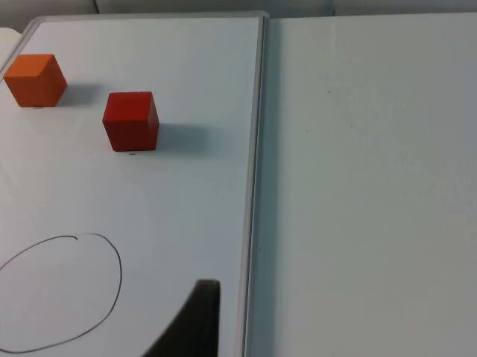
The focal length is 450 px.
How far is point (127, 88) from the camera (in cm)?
62.8
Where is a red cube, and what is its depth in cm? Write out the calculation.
Pixel: (132, 120)
Opposite edges: (129, 92), (131, 150)
Apparent size = √((131 − 129)² + (150 − 92)²) = 58 px
True size ≈ 6.7 cm
Depth = focal length × true size / apparent size = 450 × 6.7 / 58 = 52.0 cm
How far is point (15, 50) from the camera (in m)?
0.718
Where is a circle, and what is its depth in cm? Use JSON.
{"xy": [56, 294], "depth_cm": 42.8}
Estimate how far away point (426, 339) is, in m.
0.379
